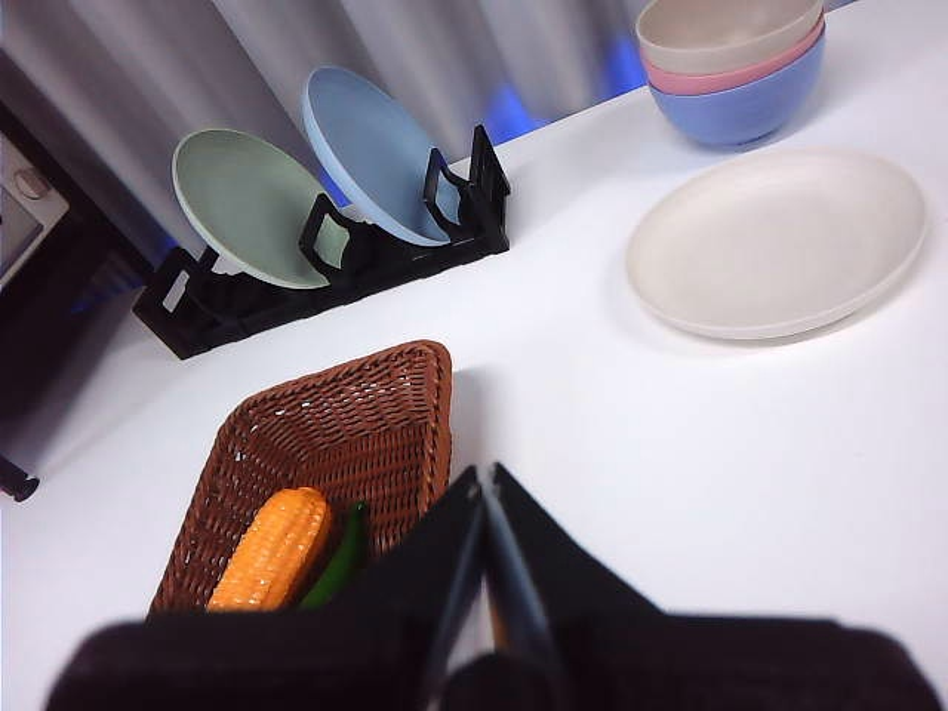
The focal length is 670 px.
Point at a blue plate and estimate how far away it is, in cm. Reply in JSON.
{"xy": [371, 156], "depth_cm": 64.3}
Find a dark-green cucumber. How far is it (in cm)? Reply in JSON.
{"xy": [341, 554], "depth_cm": 41.3}
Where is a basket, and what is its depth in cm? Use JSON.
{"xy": [371, 422], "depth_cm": 51.3}
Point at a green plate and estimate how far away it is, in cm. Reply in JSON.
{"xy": [252, 208], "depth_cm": 68.0}
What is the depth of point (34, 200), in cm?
79.2
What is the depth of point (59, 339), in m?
0.927
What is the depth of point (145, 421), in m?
0.689
